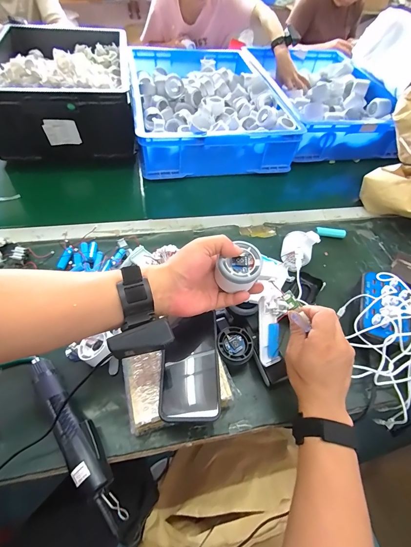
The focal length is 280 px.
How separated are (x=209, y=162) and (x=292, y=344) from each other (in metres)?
0.524

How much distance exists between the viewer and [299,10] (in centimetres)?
141.1

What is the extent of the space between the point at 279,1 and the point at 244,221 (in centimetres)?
236.1

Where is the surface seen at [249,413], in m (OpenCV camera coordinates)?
(0.066, 0.207, 0.420)

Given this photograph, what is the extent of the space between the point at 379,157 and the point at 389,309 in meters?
0.621

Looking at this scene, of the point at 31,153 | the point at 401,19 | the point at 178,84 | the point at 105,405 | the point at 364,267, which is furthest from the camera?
the point at 401,19

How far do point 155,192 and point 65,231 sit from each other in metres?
0.255

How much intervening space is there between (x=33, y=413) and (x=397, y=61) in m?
1.408

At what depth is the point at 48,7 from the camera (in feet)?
3.873

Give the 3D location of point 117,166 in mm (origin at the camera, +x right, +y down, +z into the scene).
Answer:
(-237, -290, 763)

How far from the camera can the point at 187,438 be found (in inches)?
15.45

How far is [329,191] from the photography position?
2.940 ft

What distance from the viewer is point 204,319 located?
1.516 feet

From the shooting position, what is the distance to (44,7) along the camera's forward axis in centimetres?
117.1

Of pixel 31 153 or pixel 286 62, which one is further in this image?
pixel 286 62

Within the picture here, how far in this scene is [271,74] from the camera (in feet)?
3.607

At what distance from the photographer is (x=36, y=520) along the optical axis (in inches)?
18.06

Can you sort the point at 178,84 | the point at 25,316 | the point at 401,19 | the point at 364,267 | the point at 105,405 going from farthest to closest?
the point at 401,19 > the point at 178,84 > the point at 364,267 > the point at 105,405 > the point at 25,316

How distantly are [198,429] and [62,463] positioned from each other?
0.588ft

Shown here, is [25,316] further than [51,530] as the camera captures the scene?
No

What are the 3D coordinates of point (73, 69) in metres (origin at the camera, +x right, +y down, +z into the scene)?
(-0.317, -0.490, 0.680)

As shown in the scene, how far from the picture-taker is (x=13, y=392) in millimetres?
411

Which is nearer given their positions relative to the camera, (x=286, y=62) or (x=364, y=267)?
(x=364, y=267)
